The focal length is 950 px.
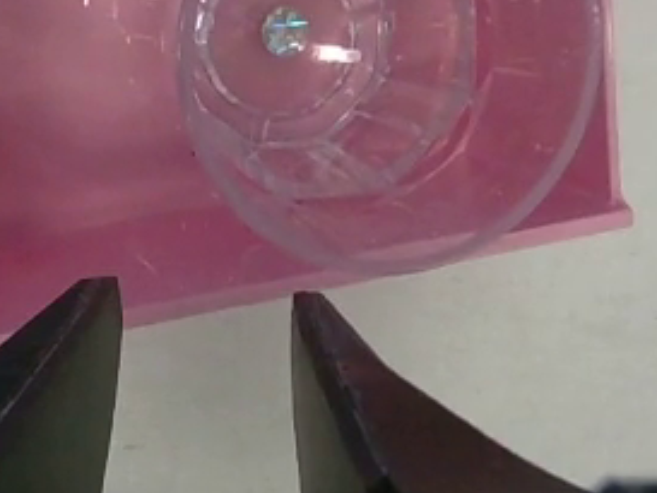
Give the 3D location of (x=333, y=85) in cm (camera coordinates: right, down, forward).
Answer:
(0.1, -4.4, 25.7)

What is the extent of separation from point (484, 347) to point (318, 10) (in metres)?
0.119

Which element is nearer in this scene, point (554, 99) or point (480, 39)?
point (554, 99)

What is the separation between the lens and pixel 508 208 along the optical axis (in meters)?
0.219

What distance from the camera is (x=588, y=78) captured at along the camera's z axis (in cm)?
21.6

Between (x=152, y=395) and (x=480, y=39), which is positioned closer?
(x=480, y=39)

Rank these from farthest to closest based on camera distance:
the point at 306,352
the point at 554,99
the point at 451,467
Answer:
the point at 554,99
the point at 306,352
the point at 451,467

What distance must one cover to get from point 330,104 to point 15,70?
0.084 meters

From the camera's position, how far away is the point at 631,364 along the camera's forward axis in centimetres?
32.2

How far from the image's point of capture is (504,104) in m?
0.240

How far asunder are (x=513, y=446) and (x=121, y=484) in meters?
0.126

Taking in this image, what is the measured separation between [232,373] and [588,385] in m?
0.119

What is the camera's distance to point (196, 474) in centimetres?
28.4

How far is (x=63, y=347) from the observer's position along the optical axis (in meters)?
0.110

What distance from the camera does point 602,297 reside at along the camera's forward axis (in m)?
0.313

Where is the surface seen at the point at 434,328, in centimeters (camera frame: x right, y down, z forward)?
(3.2, 2.5, 29.7)

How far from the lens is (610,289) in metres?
0.313

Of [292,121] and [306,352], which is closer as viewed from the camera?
[306,352]

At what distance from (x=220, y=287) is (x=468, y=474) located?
128mm

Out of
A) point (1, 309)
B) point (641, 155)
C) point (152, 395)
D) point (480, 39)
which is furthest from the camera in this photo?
point (641, 155)

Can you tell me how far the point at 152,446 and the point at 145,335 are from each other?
1.35 inches

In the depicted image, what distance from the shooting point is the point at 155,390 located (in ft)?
0.900

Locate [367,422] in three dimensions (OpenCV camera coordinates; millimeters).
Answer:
(3, 17, 92)
